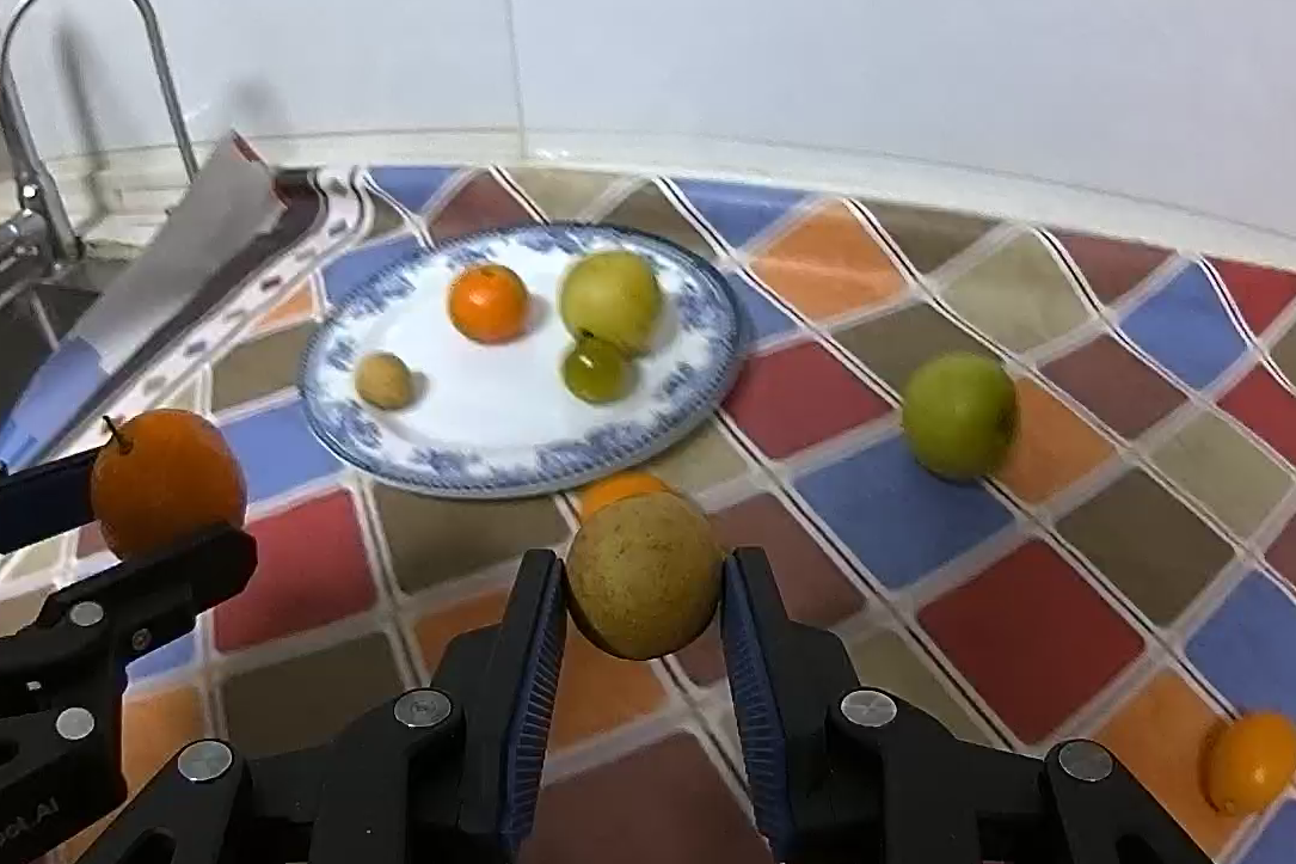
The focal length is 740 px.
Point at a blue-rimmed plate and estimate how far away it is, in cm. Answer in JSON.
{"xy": [393, 457], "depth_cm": 29.1}
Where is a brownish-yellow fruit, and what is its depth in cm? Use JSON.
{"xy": [643, 573], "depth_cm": 10.8}
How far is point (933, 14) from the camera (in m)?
0.340
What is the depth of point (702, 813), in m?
0.183
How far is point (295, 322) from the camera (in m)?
0.399
